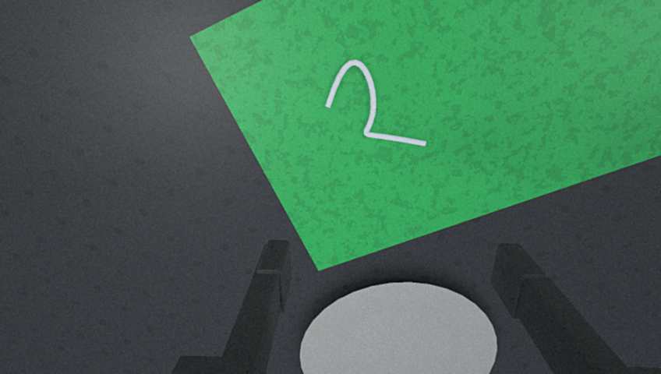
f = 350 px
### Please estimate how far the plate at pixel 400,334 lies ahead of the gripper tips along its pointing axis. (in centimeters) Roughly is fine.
Something like 21 cm.

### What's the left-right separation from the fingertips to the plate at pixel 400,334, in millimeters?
From here, 54 mm to the right.

